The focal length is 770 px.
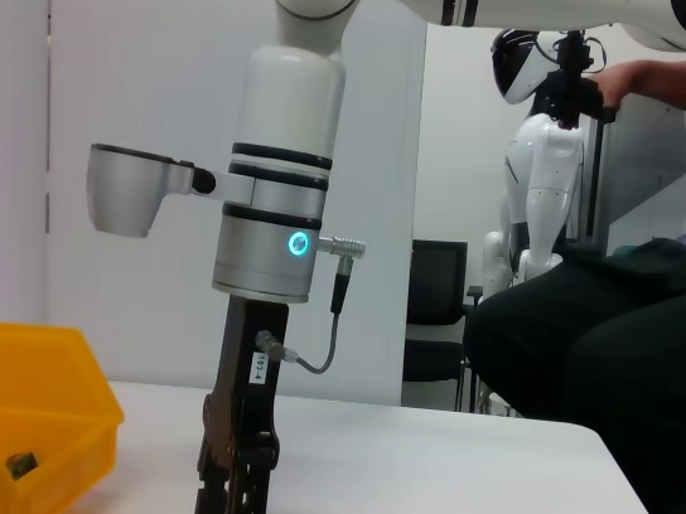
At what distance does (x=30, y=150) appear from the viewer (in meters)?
0.810

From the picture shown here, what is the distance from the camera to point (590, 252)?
1.952m

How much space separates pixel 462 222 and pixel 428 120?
1.262 feet

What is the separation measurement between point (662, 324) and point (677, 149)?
103.8 centimetres

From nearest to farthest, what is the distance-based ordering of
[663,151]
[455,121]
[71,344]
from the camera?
[71,344] < [663,151] < [455,121]

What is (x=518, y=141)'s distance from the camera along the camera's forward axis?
2.039 metres

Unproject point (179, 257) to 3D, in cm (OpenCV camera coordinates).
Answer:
(-17.8, 0.1, 83.3)

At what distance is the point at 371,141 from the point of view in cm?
79.9

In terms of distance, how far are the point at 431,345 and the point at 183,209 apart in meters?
1.892

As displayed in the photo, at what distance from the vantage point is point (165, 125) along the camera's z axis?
0.824m

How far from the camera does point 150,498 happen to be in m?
0.549

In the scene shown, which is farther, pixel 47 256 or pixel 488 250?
pixel 488 250

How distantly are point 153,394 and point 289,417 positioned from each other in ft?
0.508

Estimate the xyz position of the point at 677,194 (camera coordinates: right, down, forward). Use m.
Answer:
(0.818, -0.152, 1.911)

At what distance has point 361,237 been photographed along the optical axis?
0.809 m

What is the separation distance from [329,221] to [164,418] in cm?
26.2

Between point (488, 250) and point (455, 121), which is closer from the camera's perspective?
point (488, 250)

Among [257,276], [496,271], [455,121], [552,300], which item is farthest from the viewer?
[455,121]

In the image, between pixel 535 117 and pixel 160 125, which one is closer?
pixel 160 125

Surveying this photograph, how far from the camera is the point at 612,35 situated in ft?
8.675

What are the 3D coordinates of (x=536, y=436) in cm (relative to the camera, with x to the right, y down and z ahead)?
(18.6, 17.3, 74.2)

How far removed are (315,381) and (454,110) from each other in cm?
206.3

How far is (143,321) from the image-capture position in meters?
0.843
